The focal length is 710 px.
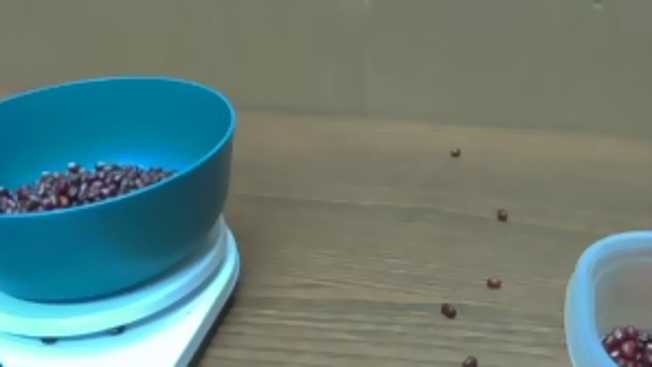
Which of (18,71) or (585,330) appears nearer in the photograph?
(585,330)

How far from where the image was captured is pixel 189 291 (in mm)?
378

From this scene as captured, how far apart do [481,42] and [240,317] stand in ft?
1.050

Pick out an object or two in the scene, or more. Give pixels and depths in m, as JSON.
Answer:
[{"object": "bowl", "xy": [80, 234], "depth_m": 0.325}]

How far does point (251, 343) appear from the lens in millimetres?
388

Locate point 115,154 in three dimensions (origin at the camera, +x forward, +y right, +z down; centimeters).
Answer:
(46.6, -13.5, -1.9)

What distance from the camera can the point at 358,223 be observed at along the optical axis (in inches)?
19.29

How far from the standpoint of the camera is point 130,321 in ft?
1.184

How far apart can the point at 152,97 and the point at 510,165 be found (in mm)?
274

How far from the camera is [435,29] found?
0.597 m

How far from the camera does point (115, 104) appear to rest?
0.458 m

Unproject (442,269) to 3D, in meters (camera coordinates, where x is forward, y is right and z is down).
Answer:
(0.437, 0.072, 0.052)

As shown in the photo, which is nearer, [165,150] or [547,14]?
[165,150]

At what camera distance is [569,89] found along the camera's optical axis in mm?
585

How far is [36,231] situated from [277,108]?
0.379m

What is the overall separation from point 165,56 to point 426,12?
0.849 ft

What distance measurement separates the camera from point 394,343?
1.247 ft

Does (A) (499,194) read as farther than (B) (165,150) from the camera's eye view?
Yes
